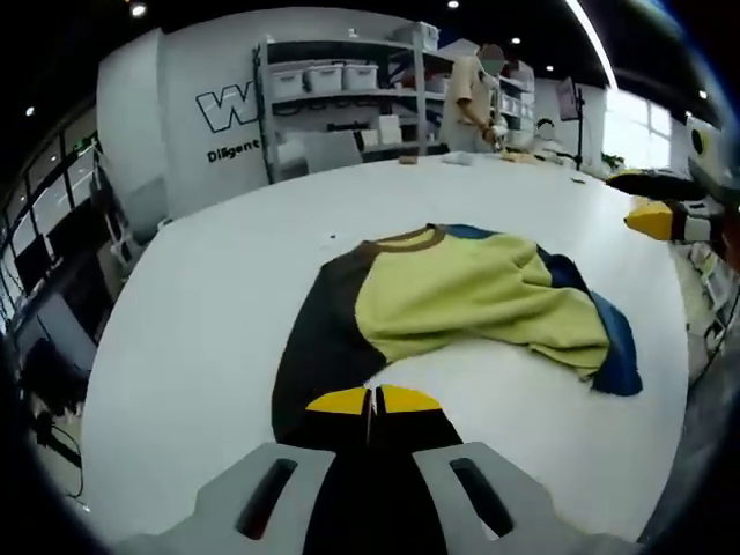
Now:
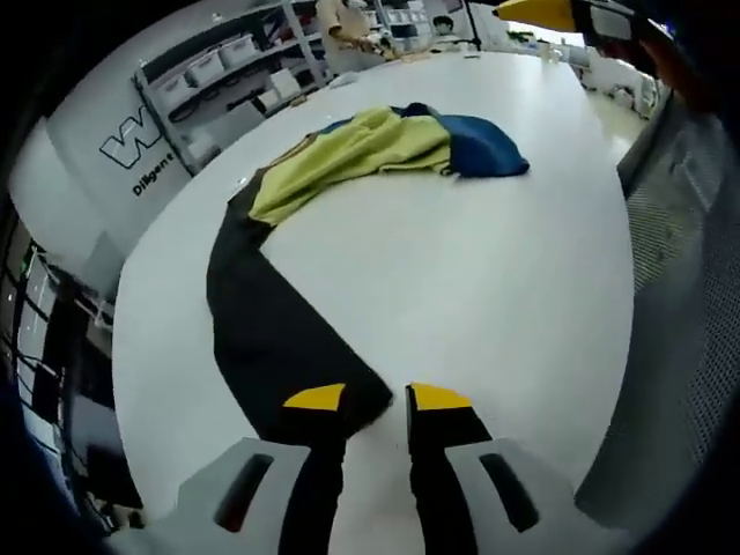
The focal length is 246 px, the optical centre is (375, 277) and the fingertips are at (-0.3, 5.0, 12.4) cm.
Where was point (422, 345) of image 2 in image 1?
out of view
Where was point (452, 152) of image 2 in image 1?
[605, 362]
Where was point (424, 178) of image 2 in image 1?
[565, 377]
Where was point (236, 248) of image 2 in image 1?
[330, 369]
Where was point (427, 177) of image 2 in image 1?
[567, 376]
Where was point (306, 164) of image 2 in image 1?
[446, 291]
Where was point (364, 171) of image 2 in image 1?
[511, 339]
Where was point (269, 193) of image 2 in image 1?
[389, 304]
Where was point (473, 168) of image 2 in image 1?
[608, 383]
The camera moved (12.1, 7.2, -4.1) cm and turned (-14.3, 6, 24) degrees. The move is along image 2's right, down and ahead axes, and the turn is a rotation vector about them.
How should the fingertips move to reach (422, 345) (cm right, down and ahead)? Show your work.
Match in image 1: out of view, so can't triangulate
Depth by eye ≈ 13.7 cm
Right of the camera = (x - centre x) · depth / focal length = (422 - 375) · 13.7 / 246 = 2.6 cm
Down from the camera = (y - centre y) · depth / focal length = (345 - 277) · 13.7 / 246 = 3.8 cm
From the fingertips = (right, down, depth) - fingertips = (2.6, 3.8, 13.7) - (-0.3, 5.0, 12.4) = (2.9, -1.2, 1.3) cm
Would closing now pinch that exact spot? maybe
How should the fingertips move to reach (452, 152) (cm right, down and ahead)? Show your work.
Match in image 1: (605, 362)
Lens distortion: too large to triangulate
Depth by eye ≈ 20.1 cm
Right of the camera ≈ 7.2 cm
Down from the camera ≈ -11.7 cm
From the fingertips = (right, down, depth) - fingertips = (7.2, -11.7, 20.1) - (-0.3, 5.0, 12.4) = (7.5, -16.7, 7.7) cm
Would closing now pinch that exact spot? no
